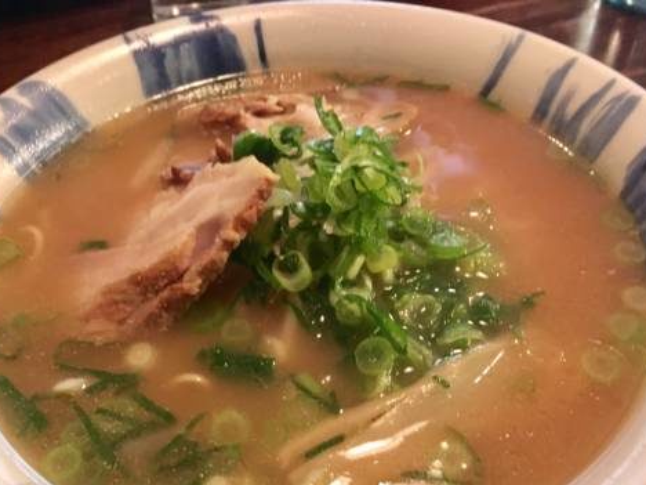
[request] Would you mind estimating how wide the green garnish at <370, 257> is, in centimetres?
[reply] Somewhere near 6.7cm.
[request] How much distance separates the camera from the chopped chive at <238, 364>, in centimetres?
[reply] Its depth is about 32.8cm.
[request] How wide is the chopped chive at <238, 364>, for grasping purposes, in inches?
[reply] Maybe 0.3in.
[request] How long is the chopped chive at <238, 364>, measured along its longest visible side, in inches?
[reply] About 0.8in.
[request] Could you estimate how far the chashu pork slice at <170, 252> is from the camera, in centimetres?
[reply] 33.4cm, roughly.
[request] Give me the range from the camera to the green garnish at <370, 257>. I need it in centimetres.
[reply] 33.4cm, roughly.
